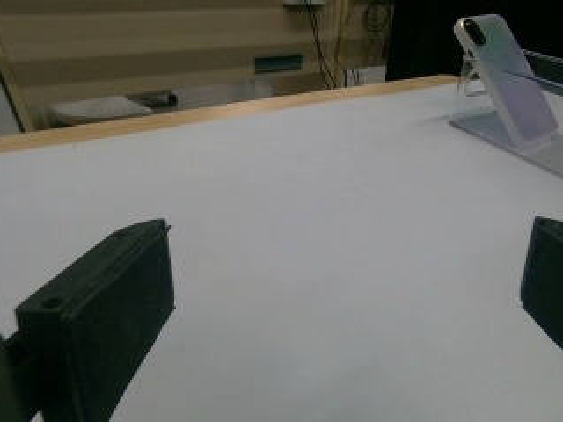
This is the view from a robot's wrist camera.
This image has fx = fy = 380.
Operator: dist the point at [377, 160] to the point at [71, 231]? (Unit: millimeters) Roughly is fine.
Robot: 245mm
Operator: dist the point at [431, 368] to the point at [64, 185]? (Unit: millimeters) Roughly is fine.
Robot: 280mm
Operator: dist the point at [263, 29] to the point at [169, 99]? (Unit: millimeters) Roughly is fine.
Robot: 828mm
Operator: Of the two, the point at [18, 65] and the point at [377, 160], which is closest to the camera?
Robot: the point at [377, 160]
